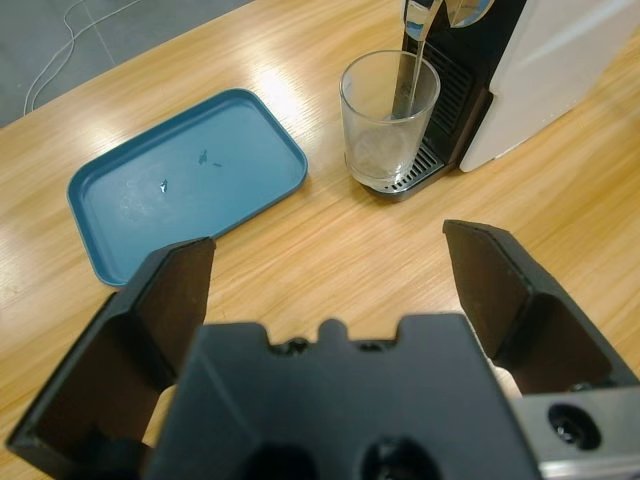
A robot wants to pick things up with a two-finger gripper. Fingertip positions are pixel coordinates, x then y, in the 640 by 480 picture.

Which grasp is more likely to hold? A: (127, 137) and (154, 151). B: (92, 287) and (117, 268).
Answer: A

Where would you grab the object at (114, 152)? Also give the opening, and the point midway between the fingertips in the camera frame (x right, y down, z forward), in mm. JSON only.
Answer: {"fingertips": [[156, 119], [165, 147]], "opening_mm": 50, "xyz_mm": [-198, -150, 353]}

